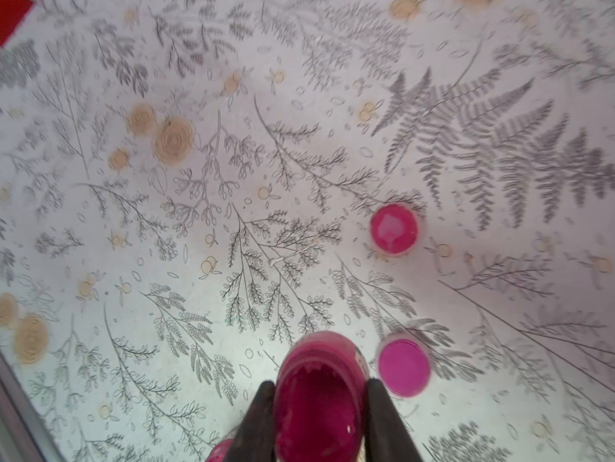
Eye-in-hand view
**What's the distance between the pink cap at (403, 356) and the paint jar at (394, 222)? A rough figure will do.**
3 inches

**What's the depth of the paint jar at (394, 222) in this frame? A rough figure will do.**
7 inches

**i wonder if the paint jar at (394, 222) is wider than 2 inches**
no

